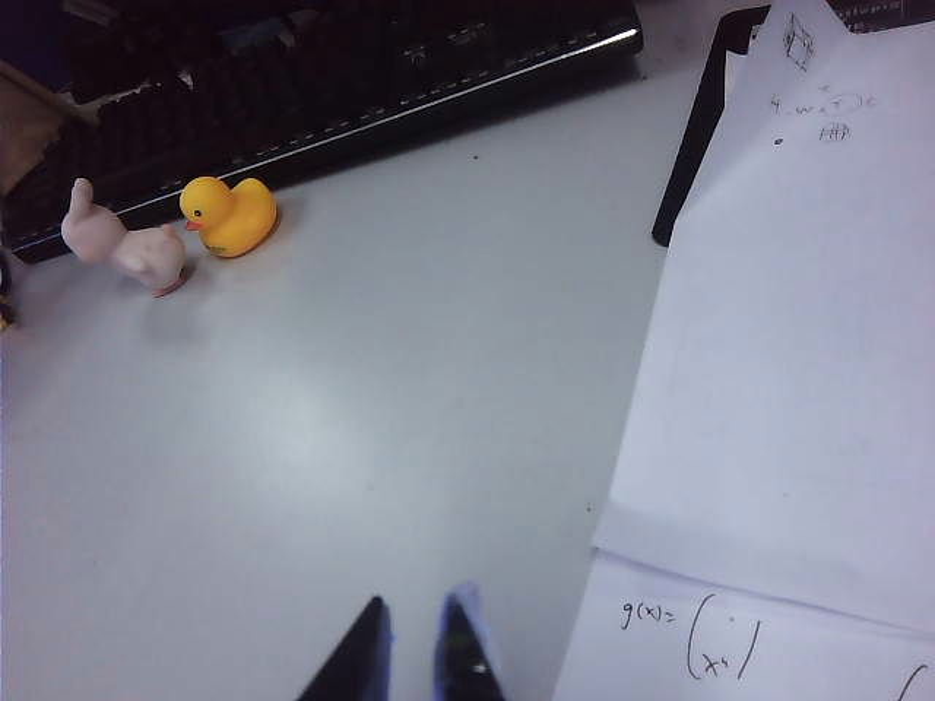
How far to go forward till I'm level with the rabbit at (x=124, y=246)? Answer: About 10.6 in
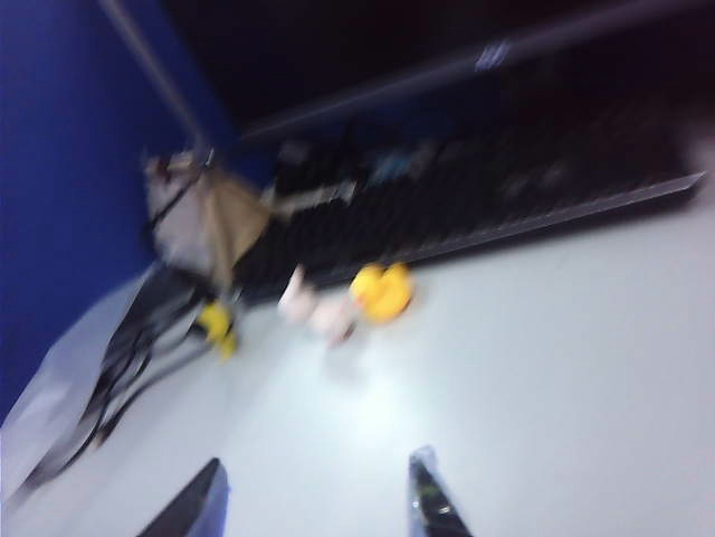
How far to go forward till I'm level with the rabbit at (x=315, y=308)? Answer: About 11.0 in
